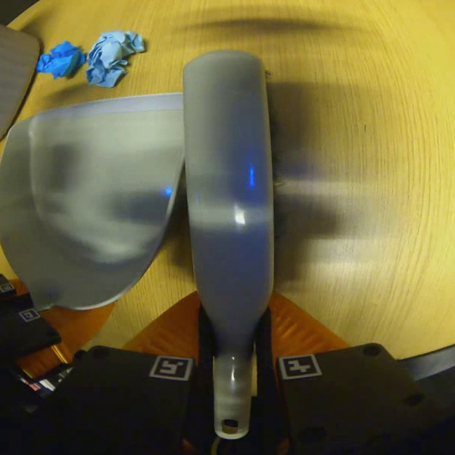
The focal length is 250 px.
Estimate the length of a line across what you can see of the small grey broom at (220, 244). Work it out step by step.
Real size: about 3.2 cm
Endpoints: (192, 246), (272, 242)
Apparent size = sqrt((272 - 192)^2 + (246 - 242)^2) = 80 px
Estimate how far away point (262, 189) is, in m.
0.093
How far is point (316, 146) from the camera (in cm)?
13.5
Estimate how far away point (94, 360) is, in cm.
6.4
